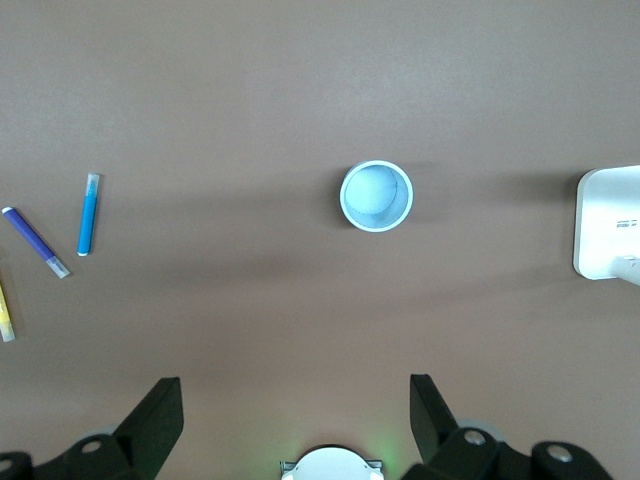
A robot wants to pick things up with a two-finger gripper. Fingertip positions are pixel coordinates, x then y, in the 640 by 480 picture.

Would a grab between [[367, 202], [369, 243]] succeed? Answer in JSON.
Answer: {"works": true}

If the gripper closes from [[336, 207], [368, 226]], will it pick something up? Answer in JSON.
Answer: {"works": false, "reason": "finger_hits_object"}

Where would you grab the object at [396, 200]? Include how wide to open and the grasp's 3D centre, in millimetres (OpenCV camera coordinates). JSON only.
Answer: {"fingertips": [[391, 180], [408, 167]], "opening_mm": 28, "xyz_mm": [101, -87, 503]}

